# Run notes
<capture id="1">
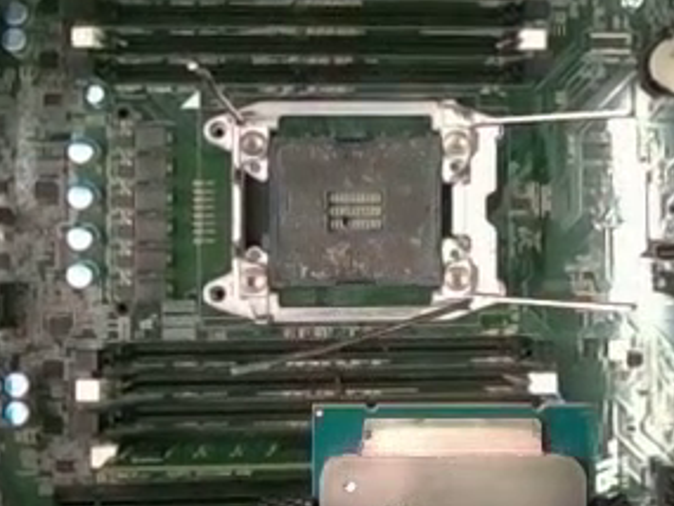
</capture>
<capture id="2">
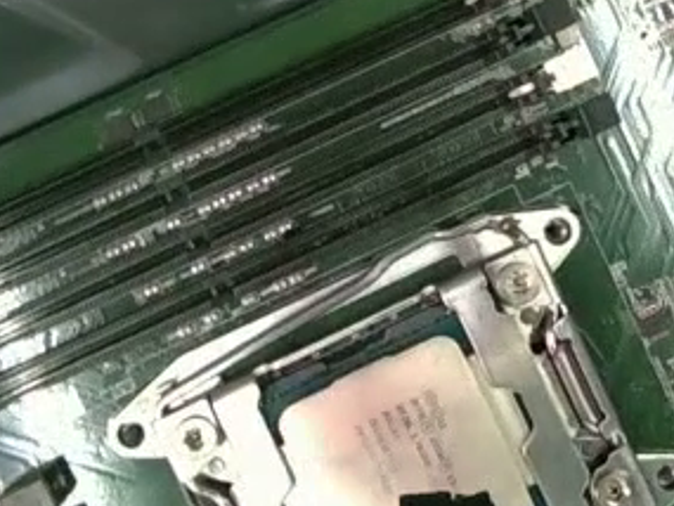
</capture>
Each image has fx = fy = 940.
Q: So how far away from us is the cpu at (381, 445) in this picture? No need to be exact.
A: 19 centimeters
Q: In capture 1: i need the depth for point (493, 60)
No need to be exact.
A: 32 centimeters
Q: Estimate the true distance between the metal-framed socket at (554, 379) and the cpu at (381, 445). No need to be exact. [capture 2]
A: 4 centimeters
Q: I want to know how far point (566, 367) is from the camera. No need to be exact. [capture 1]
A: 33 centimeters
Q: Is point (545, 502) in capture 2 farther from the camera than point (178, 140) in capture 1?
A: no
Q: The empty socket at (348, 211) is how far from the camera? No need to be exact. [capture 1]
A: 32 centimeters
